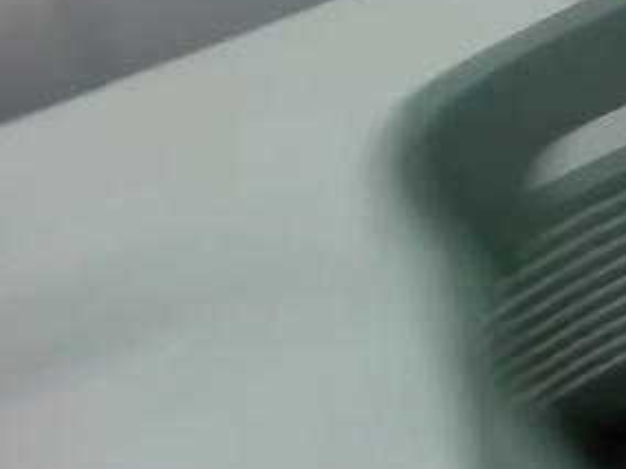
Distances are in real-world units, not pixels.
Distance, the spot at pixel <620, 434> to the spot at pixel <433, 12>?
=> 0.301 metres
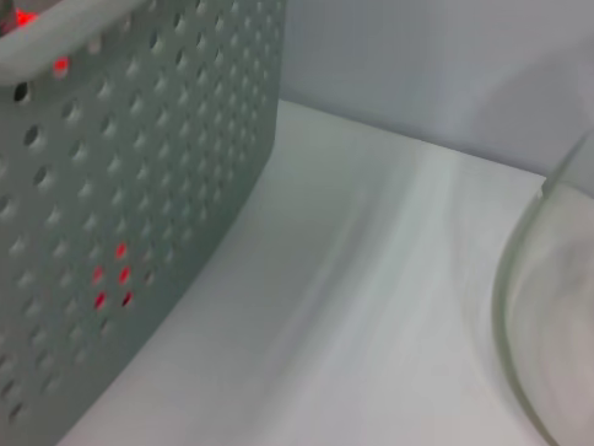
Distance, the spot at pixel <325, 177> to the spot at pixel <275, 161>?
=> 0.022 metres
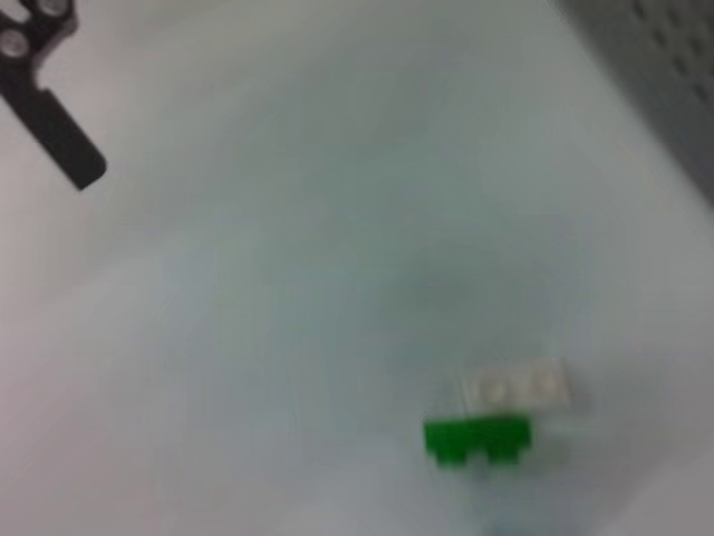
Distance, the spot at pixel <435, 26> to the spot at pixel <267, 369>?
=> 0.135 metres
